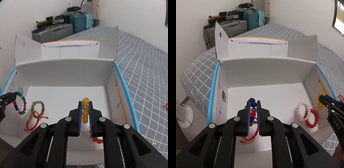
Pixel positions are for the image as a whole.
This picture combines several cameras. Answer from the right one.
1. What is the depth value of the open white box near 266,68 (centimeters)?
approximately 22.9 centimeters
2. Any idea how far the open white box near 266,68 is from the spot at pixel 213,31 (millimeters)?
approximately 613 millimeters
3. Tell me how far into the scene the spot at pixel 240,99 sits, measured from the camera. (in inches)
approximately 9.8 inches
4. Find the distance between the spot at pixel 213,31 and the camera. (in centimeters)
approximately 47.0 centimeters
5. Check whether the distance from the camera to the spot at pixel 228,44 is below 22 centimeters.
nope
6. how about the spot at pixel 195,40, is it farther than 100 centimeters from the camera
nope
